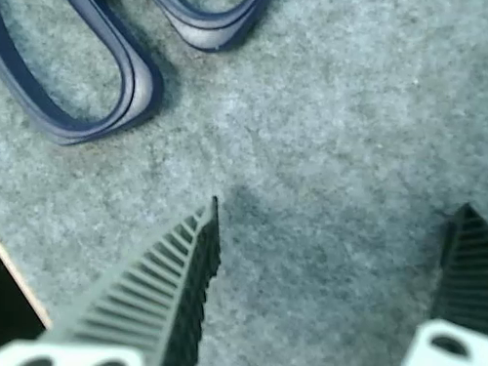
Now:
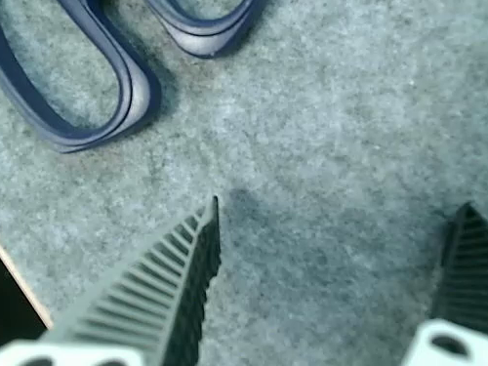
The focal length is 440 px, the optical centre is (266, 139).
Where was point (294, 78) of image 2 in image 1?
[298, 74]
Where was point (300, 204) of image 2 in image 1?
[301, 201]
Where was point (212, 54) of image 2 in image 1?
[216, 48]
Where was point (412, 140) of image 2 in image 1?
[415, 138]
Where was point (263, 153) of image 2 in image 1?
[264, 149]
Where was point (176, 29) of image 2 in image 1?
[180, 22]
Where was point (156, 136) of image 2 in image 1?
[157, 129]
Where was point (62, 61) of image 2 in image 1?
[63, 51]
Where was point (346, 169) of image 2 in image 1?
[348, 167]
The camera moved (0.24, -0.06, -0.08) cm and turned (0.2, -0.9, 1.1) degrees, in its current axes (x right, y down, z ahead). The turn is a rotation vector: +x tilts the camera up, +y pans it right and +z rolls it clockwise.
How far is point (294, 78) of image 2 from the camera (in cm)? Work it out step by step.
Same point in image 1: (298, 74)
Lens distortion: small
Corrected for the turn = (298, 74) rotated by (-0.2, 0.9, -1.1) degrees = (304, 75)
Disparity in x = 304 - 294 = 10 px
Pixels from centre = 304 - 266 = 38 px
Depth = (focal length · move right - pixels from centre · move ahead) / disparity = (440 · 0.24 - 38 · (-0.08)) / 10 = (105.6 - (-3.04)) / 10 = 108.64 / 10 = 10.9 cm
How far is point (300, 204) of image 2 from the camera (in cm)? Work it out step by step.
Same point in image 1: (301, 201)
Lens distortion: small
Corrected for the turn = (301, 201) rotated by (-0.2, 0.9, -1.1) degrees = (309, 202)
Disparity in x = 309 - 300 = 9 px, too small to triangulate
Depth by eye ≈ 11.7 cm
